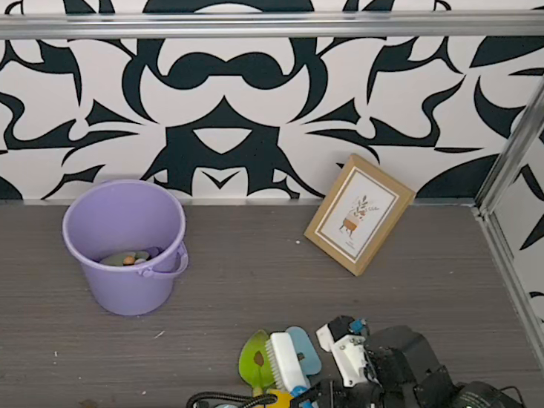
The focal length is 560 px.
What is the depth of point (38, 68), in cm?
101.5
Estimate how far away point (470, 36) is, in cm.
98.3
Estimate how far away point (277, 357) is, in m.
0.804
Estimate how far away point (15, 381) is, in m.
0.971
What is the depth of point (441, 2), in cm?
93.4
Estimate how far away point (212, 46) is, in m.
0.991
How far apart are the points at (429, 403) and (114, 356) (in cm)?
57.0
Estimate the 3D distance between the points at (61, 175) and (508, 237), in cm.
97.9
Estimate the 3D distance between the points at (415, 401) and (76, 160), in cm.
84.2
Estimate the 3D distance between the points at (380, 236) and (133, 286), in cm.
47.1
